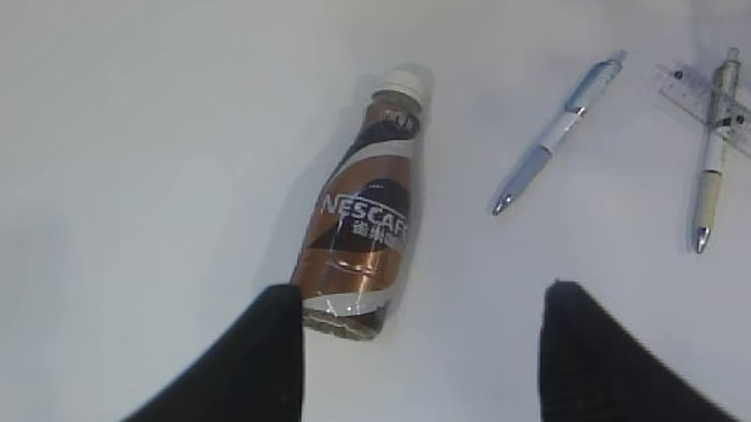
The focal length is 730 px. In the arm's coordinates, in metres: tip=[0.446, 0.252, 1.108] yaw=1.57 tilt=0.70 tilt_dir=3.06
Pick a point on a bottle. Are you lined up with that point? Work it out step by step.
Bottle: at (359, 230)
Going straight down, the gripper lands at: (375, 376)
Offset right in the picture ≈ -0.012 m
Offset up in the picture ≈ 0.076 m
Picture right, in the arm's axes = (cos(yaw), sin(yaw)) = (cos(1.57), sin(1.57)) = (0.001, 1.000)
Picture up, in the arm's axes = (-sin(yaw), cos(yaw)) = (-1.000, 0.001)
Move = offset right · picture right + offset up · picture up = -0.012 · (0.001, 1.000) + 0.076 · (-1.000, 0.001) = (-0.076, -0.012) m
Target = tip + move = (0.446, 0.252) + (-0.076, -0.012) = (0.370, 0.240) m
Distance to move = √((-0.076)² + (-0.012)²) = 0.077 m
Lined up (within 0.02 m)? 0.077 ≥ 0.02, so no
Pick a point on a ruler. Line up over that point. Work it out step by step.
Ruler: at (684, 85)
Going straight down, the gripper lands at: (375, 376)
Offset right in the picture ≈ 0.207 m
Offset up in the picture ≈ 0.191 m
Picture right, in the arm's axes = (cos(yaw), sin(yaw)) = (cos(1.57), sin(1.57)) = (0.001, 1.000)
Picture up, in the arm's axes = (-sin(yaw), cos(yaw)) = (-1.000, 0.001)
Move = offset right · picture right + offset up · picture up = 0.207 · (0.001, 1.000) + 0.191 · (-1.000, 0.001) = (-0.191, 0.207) m
Target = tip + move = (0.446, 0.252) + (-0.191, 0.207) = (0.255, 0.459) m
Distance to move = √((-0.191)² + 0.207²) = 0.282 m
Lined up already (within 0.02 m)? 0.282 ≥ 0.02, so no
